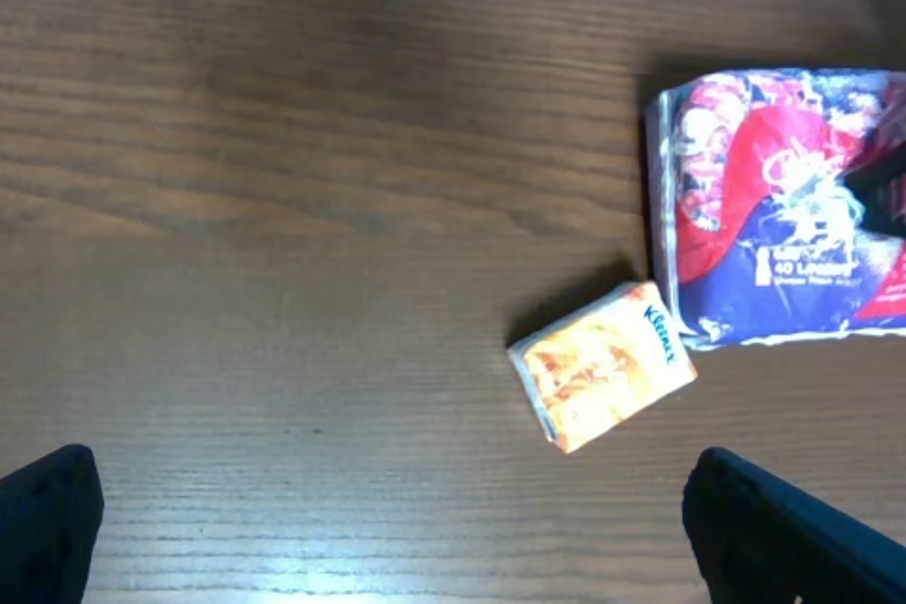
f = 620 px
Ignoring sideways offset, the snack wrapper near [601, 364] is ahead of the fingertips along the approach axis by 164 millimetres.
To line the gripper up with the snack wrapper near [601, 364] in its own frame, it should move 98 millimetres right and 94 millimetres down.
